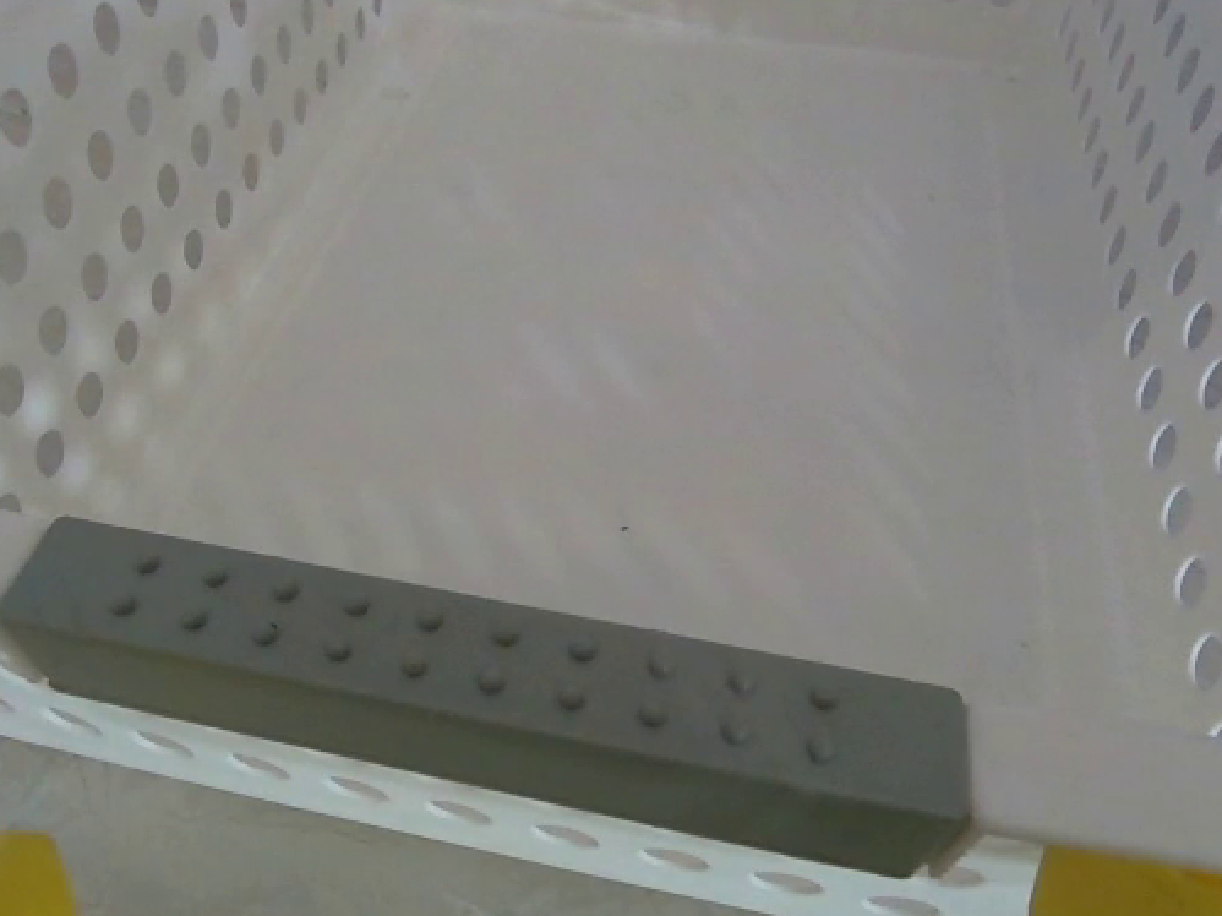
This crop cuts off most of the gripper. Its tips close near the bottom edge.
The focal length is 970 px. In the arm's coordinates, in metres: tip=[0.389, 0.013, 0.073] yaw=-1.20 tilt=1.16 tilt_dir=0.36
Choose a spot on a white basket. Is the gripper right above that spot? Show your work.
White basket: at (841, 297)
Going straight down, the gripper lands at: (550, 884)
Error right in the image ≈ 0.070 m
Error up in the image ≈ 0.151 m
Image right, in the arm's axes = (cos(yaw), sin(yaw)) = (cos(-1.20), sin(-1.20)) = (0.362, -0.932)
Image up, in the arm's axes = (-sin(yaw), cos(yaw)) = (0.932, 0.362)
Move = error right * image right + error up * image up = 0.070 * (0.362, -0.932) + 0.151 * (0.932, 0.362) = (0.166, -0.011) m
Goal = tip + move = (0.389, 0.013) + (0.166, -0.011) = (0.555, 0.002) m
Distance to move = sqrt(0.166^2 + (-0.011)^2) = 0.166 m
Lined up (within 0.02 m)? 0.166 >= 0.02, so no
